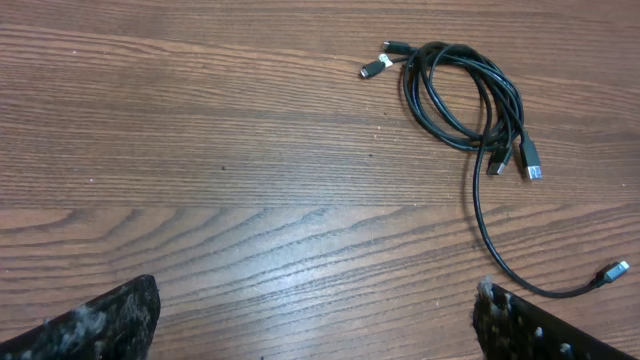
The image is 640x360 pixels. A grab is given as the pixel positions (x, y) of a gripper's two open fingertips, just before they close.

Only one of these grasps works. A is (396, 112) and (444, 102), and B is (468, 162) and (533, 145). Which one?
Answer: A

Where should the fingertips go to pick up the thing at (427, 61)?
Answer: [[472, 119], [532, 188]]

